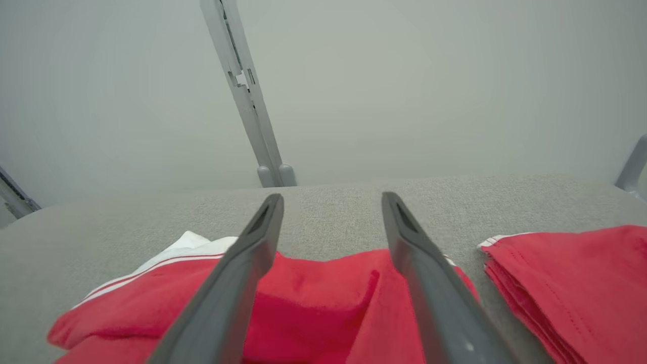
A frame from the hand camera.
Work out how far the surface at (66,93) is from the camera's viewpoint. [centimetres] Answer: 66.9 centimetres
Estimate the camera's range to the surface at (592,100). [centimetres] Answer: 53.5 centimetres
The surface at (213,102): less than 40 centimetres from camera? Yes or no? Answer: no
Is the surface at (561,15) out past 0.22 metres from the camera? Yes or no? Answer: yes
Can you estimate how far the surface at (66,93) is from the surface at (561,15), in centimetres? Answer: 121.9 centimetres
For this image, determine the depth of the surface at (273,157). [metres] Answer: 0.718 metres
